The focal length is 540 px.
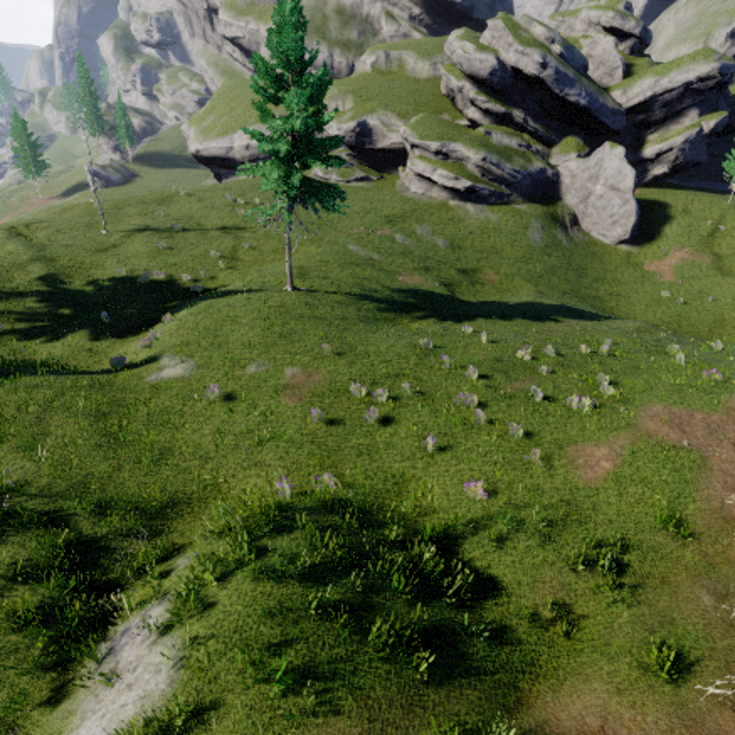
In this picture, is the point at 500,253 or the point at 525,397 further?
the point at 500,253

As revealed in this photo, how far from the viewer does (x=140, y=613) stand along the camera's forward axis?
529 inches

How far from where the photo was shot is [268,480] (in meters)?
17.2

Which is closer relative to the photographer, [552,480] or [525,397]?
[552,480]

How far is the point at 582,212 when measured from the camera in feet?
163

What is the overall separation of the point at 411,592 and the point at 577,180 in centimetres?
4696

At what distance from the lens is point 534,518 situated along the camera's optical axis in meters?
15.4

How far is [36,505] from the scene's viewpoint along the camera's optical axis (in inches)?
642

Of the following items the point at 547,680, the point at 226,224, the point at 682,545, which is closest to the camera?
the point at 547,680

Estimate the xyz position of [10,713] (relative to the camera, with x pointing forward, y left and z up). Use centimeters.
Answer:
(1196, 682, -663)

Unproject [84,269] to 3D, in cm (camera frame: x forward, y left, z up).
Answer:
(3453, 1708, 619)

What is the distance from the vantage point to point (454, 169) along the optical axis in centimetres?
4677

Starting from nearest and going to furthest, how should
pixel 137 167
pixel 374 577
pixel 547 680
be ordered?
pixel 547 680 < pixel 374 577 < pixel 137 167

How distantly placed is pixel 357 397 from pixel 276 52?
631 inches

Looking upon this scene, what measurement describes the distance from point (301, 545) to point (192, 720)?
13.8 feet

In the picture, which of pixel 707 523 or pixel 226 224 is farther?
pixel 226 224

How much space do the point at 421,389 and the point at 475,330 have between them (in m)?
8.47

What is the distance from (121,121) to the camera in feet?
244

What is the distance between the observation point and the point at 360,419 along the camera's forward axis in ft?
65.6

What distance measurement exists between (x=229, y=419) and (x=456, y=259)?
2560cm

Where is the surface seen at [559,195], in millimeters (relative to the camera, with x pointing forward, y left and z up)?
(50767, -19288, 17264)

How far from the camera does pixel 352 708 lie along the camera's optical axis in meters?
10.3

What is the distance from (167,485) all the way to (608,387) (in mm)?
16435
